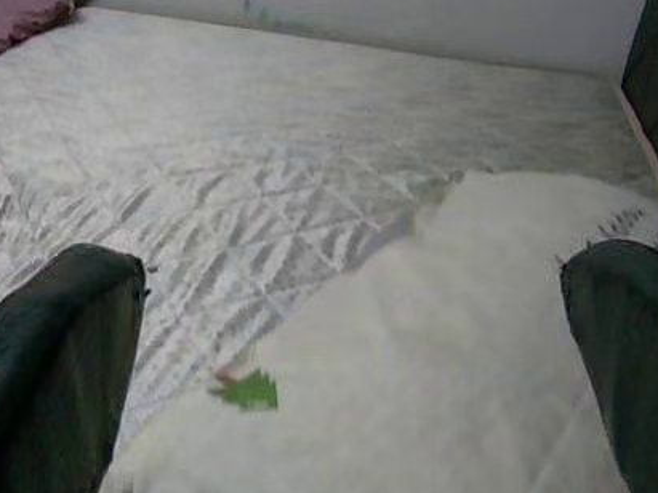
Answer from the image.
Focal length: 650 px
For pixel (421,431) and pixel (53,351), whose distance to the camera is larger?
Pixel (421,431)
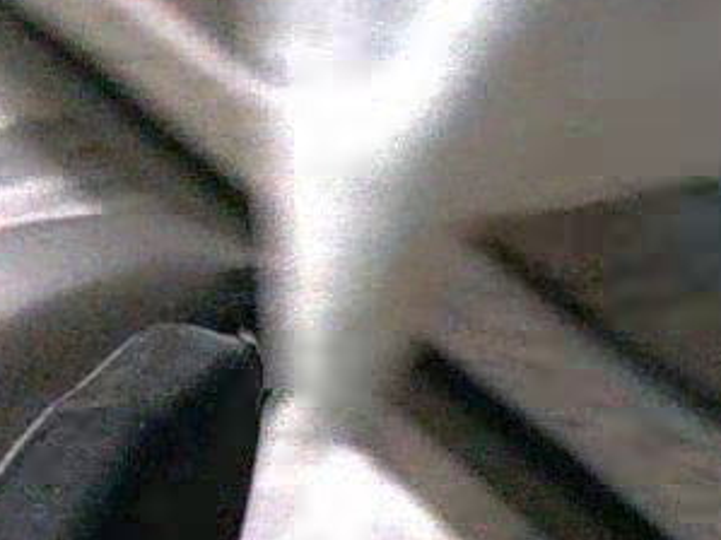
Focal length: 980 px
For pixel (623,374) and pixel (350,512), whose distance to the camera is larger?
Pixel (350,512)
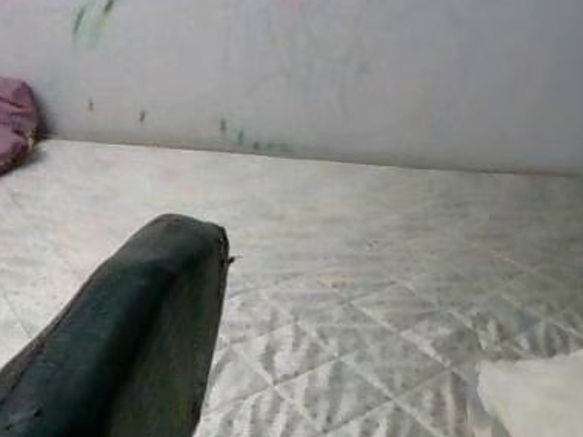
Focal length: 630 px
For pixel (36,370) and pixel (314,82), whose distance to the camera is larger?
Pixel (314,82)
